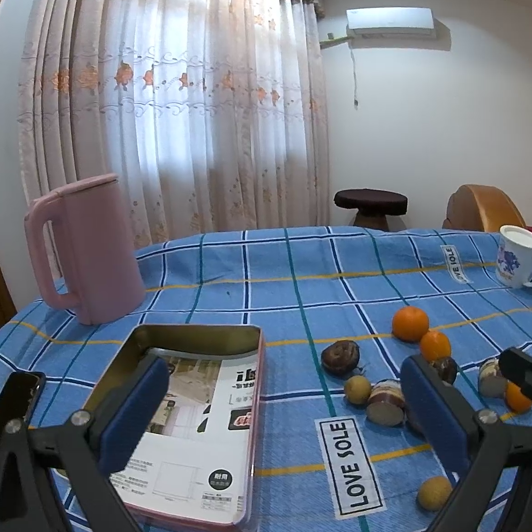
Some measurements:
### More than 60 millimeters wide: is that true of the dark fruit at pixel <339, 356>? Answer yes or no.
no

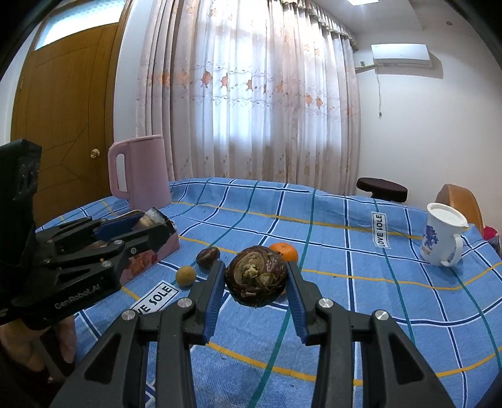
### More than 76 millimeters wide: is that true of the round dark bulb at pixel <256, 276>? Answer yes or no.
no

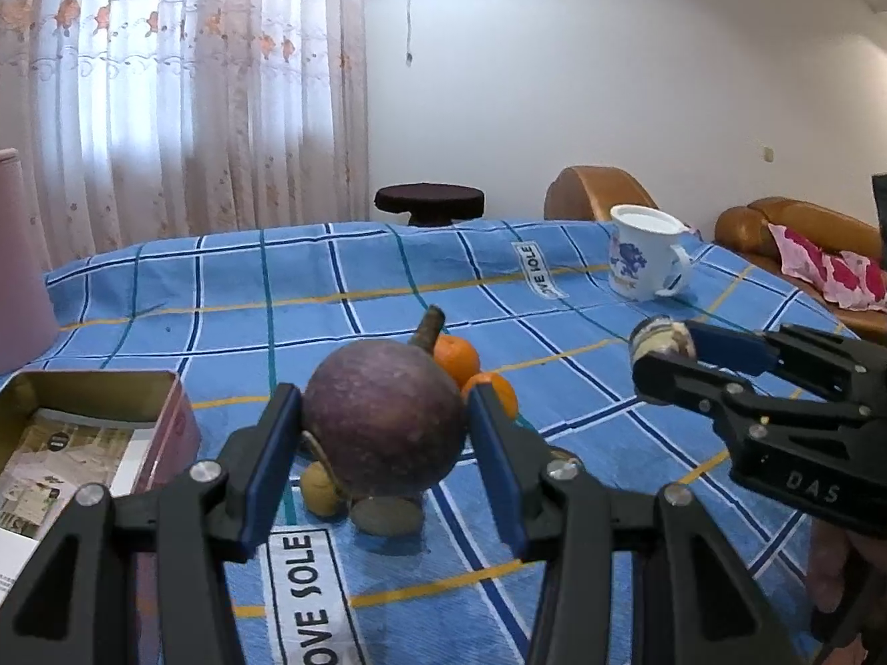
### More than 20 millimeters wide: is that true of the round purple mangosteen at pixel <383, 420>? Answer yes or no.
yes

